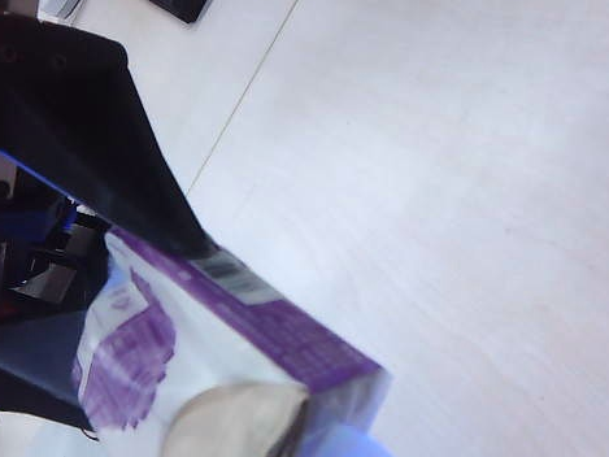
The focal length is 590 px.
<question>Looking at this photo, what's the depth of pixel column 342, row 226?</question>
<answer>About 14.6 in.</answer>
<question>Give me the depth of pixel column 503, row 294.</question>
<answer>About 10.7 in.</answer>
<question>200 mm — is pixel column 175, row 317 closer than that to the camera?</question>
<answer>yes</answer>
